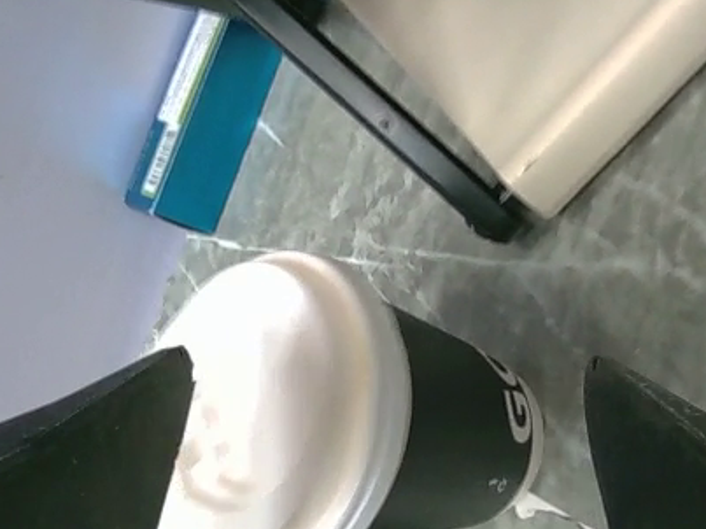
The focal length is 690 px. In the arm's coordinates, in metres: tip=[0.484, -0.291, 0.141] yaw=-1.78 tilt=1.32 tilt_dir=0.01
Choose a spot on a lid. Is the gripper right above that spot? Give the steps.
Lid: at (296, 430)
Going straight down, the gripper lands at: (615, 437)
Offset right in the image ≈ -0.029 m
Offset up in the image ≈ -0.010 m
Image right, in the arm's axes = (cos(yaw), sin(yaw)) = (cos(-1.78), sin(-1.78)) = (-0.208, -0.978)
Image up, in the arm's axes = (-sin(yaw), cos(yaw)) = (0.978, -0.208)
Move = offset right × image right + offset up × image up = -0.029 × (-0.208, -0.978) + (-0.010) × (0.978, -0.208) = (-0.004, 0.030) m
Target = tip + move = (0.484, -0.291) + (-0.004, 0.030) = (0.480, -0.261) m
Distance to move = √((-0.004)² + 0.030²) = 0.030 m
Lined up (within 0.02 m)? 0.030 ≥ 0.02, so no
